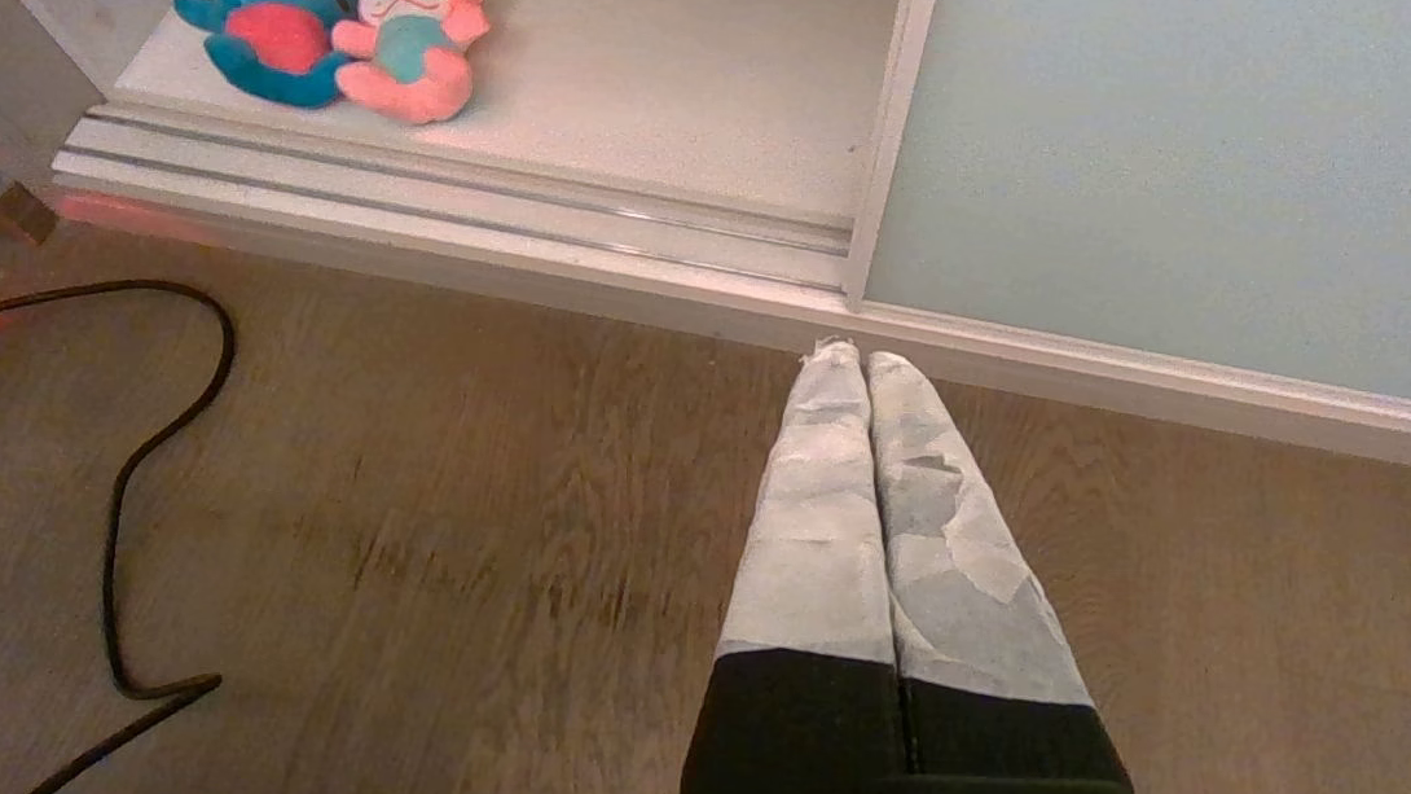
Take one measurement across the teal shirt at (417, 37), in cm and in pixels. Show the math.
Physical size ~ 6.9 cm
Edge pixels: (382, 67), (437, 21)
Apparent size = sqrt((437 - 382)**2 + (67 - 21)**2) = 72 px
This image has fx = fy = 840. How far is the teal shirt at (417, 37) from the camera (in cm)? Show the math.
Distance from the camera = focal length * physical size / apparent size = 840 * 6.9 / 72 = 80.5 cm
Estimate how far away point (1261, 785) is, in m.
0.69
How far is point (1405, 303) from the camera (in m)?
0.64
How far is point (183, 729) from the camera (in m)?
0.64
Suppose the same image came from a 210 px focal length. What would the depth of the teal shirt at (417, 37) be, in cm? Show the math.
Distance from the camera = focal length * physical size / apparent size = 210 * 6.9 / 72 = 20.1 cm
